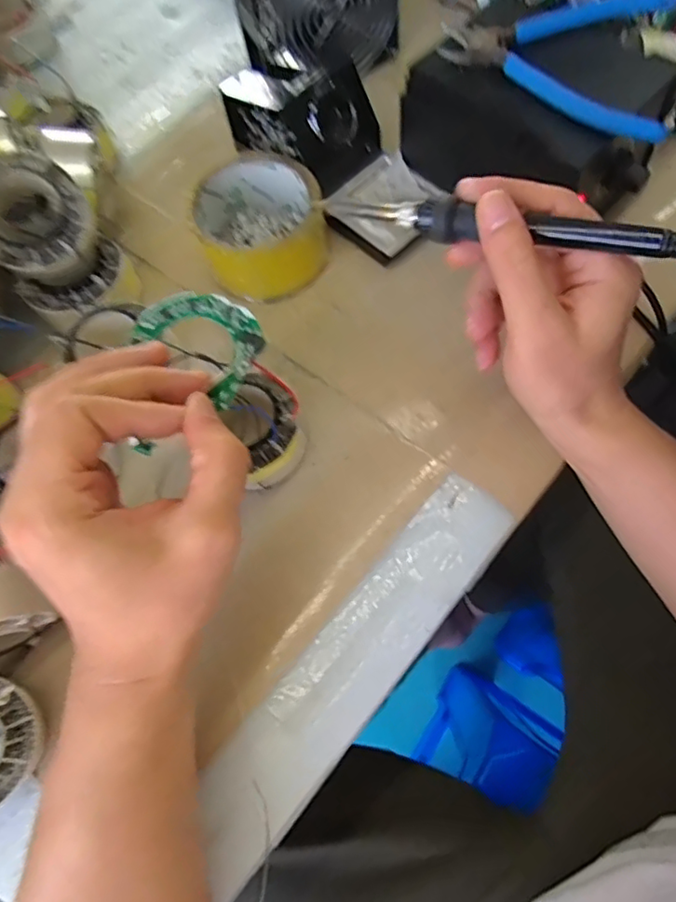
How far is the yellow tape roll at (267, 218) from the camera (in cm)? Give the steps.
Edges: (259, 152), (259, 302)
Actual span ~ 10.3 cm
Span in the image = 302 - 152 = 150 px
Focal length ~ 570 px
Depth = focal length * actual span / span in the image = 570 * 10.3 / 150 = 39.1 cm
